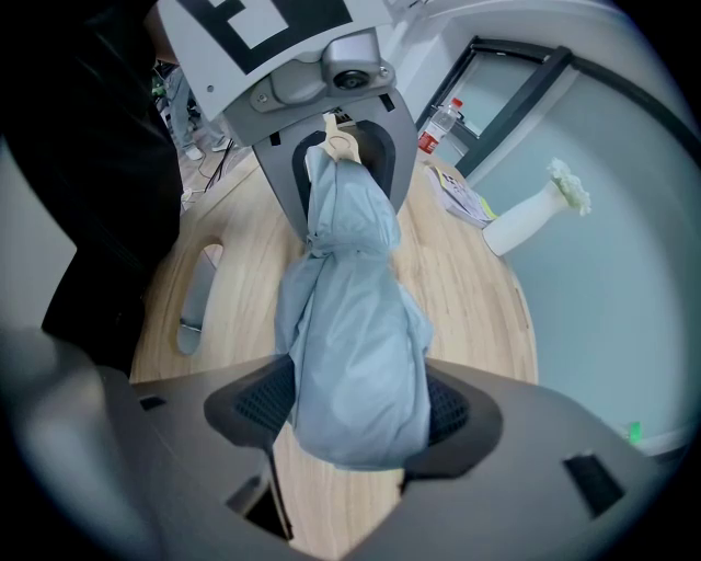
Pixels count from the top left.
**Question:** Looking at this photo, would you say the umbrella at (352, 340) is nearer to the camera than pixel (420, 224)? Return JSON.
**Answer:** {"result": true}

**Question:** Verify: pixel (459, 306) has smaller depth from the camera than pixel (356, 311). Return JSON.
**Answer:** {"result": false}

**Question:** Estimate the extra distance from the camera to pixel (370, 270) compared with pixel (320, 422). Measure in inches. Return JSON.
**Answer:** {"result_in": 1.7}

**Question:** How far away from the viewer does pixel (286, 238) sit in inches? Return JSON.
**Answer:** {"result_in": 7.4}

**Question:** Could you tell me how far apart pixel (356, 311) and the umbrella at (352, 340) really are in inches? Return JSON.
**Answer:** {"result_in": 0.7}

